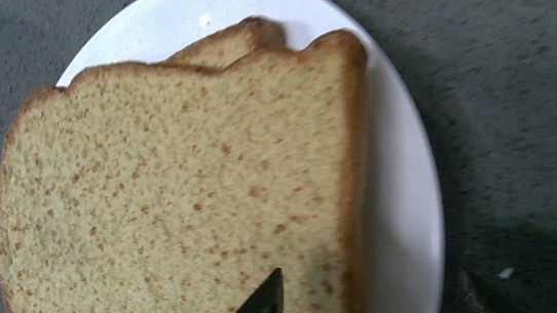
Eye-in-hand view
jaw alignment to the plate seen at x=183, y=11 = 68 millimetres to the left, then 48 millimetres up.
the plate seen at x=183, y=11 forward separation from the gripper tips along the gripper's axis = 105 millimetres.
